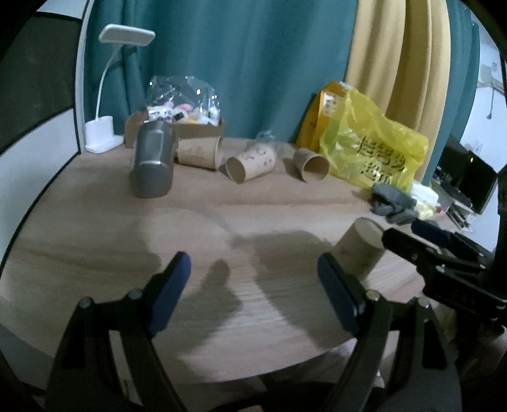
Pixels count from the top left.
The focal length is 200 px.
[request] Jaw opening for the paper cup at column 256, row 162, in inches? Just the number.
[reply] 2.1
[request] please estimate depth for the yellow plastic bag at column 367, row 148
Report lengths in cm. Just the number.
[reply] 46.4
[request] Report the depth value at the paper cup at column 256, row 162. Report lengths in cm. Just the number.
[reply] 35.6
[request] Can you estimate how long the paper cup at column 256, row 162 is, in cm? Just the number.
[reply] 10.6
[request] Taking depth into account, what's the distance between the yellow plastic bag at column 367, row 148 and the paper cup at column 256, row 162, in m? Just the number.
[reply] 0.346
